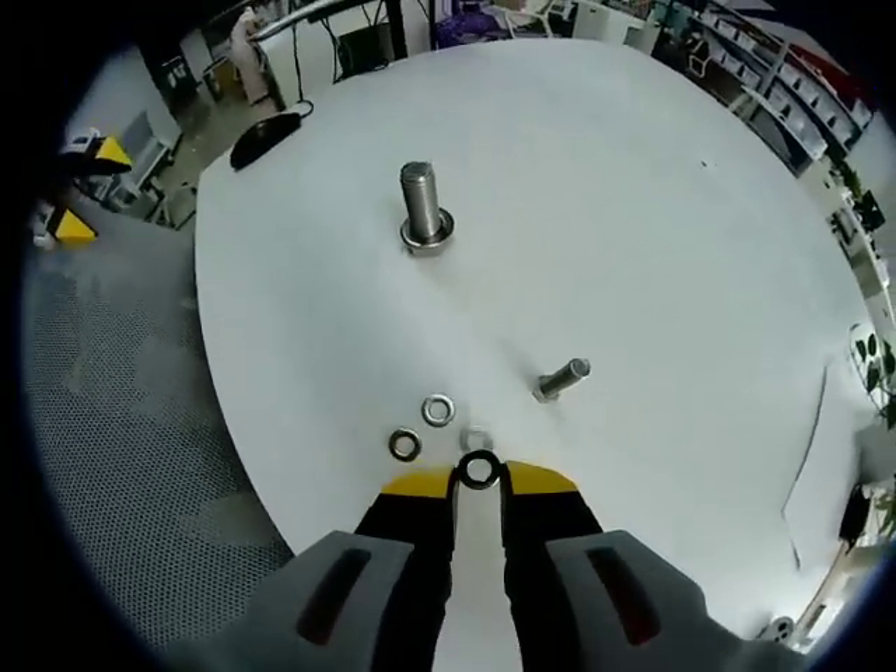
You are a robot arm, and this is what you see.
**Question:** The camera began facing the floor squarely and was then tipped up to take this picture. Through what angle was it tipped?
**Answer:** About 19 degrees.

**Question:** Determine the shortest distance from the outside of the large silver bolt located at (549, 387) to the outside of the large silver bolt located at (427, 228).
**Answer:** About 100 mm.

